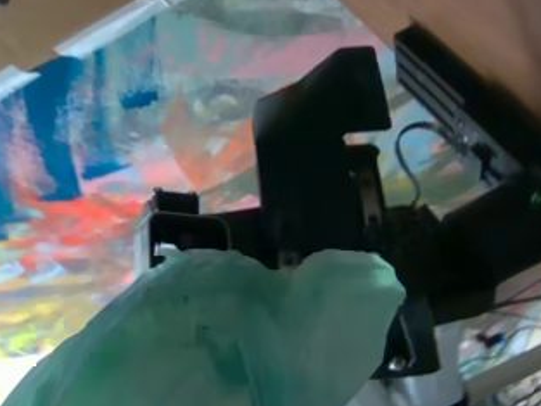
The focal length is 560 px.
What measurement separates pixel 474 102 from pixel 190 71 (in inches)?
21.71

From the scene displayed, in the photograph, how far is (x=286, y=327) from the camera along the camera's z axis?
7.8cm

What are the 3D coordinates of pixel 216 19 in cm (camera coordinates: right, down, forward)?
(-8.5, -28.1, 87.2)

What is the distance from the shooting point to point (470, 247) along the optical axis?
41.0 centimetres

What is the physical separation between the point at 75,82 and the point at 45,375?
83.8 centimetres

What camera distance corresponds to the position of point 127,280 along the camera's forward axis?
1.256 metres

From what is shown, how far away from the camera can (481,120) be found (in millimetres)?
458

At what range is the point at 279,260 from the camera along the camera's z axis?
27.7 centimetres

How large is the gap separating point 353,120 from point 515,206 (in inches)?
8.22

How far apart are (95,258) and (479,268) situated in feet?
2.976

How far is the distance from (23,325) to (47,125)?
571mm

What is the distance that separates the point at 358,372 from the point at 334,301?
0.035ft

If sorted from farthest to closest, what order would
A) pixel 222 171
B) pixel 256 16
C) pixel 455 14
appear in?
pixel 222 171 → pixel 256 16 → pixel 455 14

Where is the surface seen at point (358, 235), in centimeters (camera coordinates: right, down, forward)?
(4.3, 1.7, 29.2)

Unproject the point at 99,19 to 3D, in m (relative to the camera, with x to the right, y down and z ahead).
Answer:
(-0.241, -0.257, 0.775)

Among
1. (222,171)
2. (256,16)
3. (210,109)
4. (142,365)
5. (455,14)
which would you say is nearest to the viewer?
(142,365)

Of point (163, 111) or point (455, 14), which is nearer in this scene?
point (455, 14)

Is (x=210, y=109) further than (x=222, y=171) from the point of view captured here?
No

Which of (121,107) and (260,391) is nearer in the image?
(260,391)

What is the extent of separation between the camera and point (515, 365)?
161.5cm

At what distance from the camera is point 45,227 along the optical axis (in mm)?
1023

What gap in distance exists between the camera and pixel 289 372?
0.075 meters

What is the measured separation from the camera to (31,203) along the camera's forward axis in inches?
37.98
